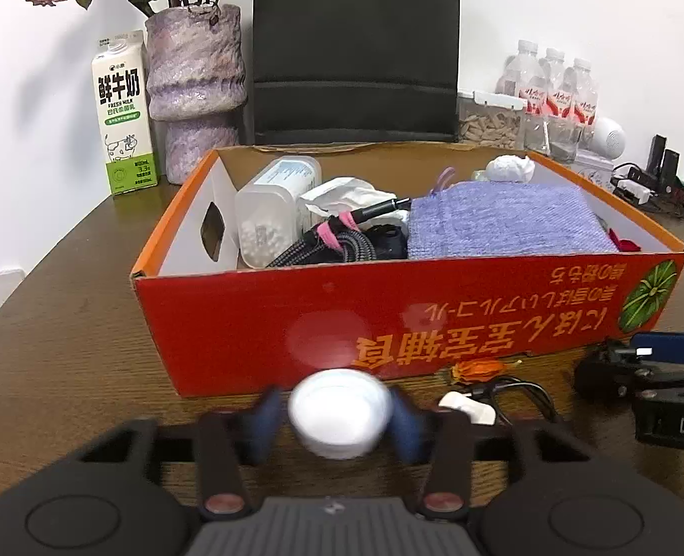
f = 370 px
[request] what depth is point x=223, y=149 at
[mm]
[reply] Approximately 316mm.
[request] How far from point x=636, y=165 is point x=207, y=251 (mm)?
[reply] Approximately 781mm.
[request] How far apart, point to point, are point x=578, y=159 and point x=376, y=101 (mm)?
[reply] Approximately 318mm.
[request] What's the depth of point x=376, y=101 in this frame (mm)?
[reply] Approximately 428mm.
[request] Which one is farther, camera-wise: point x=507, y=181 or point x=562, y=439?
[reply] Point x=507, y=181.
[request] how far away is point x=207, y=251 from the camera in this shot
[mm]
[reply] Approximately 212mm.
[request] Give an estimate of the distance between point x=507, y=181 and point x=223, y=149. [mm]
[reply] Approximately 244mm.
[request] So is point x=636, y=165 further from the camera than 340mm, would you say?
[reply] Yes.
